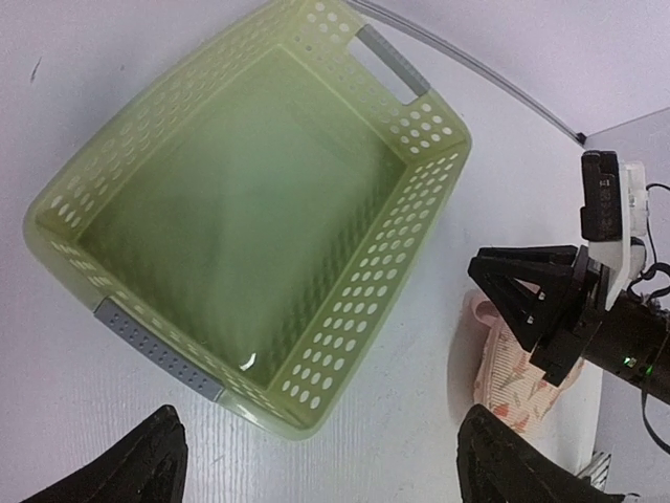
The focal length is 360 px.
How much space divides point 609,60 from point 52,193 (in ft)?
2.51

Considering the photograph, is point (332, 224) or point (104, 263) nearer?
point (104, 263)

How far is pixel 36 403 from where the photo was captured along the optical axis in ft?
0.60

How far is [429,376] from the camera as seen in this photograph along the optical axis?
0.34 metres

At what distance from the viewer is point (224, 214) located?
0.27 metres

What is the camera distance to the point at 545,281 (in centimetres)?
20.5

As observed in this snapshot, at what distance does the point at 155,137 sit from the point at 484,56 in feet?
1.74

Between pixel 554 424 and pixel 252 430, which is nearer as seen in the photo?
pixel 252 430

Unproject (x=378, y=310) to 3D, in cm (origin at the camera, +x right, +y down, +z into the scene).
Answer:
(3.5, 4.4, 23.9)

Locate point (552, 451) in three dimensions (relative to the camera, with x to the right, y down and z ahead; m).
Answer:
(0.377, 0.342, 0.447)

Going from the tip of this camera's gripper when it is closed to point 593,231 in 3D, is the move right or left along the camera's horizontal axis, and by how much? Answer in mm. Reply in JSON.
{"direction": "right", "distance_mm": 159}

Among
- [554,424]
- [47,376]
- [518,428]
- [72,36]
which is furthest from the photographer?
[554,424]

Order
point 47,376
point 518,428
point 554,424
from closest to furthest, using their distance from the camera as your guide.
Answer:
1. point 47,376
2. point 518,428
3. point 554,424

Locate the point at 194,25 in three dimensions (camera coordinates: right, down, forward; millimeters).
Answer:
(-127, -211, 283)

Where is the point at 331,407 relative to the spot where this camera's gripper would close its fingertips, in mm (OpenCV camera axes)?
(4, 45, 110)

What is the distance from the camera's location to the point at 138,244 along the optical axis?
24.0 centimetres

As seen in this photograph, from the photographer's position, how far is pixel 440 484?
332 millimetres

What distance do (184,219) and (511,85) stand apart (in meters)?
0.60

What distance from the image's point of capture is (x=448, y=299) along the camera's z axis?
36.9cm

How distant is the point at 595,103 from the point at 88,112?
839 millimetres

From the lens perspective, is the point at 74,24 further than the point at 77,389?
Yes

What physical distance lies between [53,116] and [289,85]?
0.708 ft

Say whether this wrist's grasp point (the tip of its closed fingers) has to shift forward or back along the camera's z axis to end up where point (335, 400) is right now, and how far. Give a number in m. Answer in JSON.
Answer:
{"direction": "forward", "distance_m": 0.112}

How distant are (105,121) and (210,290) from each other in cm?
16.3

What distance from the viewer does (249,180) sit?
0.941 ft

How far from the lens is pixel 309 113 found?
1.062 ft

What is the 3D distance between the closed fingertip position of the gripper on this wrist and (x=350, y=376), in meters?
0.12
